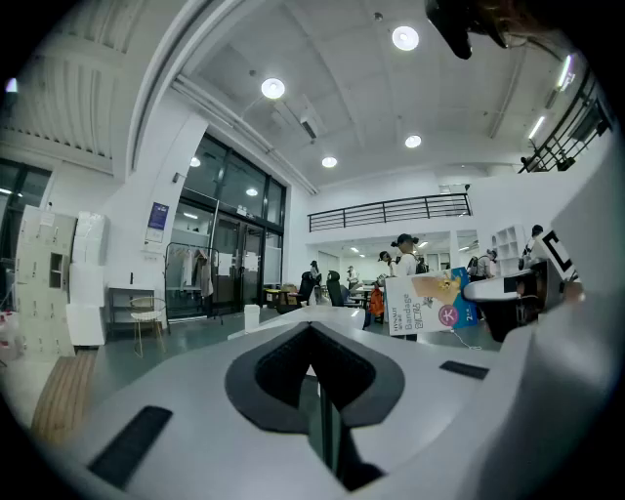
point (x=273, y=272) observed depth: 4.63 meters.
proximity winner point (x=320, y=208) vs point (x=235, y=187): Point (x=235, y=187).
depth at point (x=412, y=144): 3.41 meters.
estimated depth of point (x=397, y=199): 4.44 meters.
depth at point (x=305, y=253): 5.71 meters.
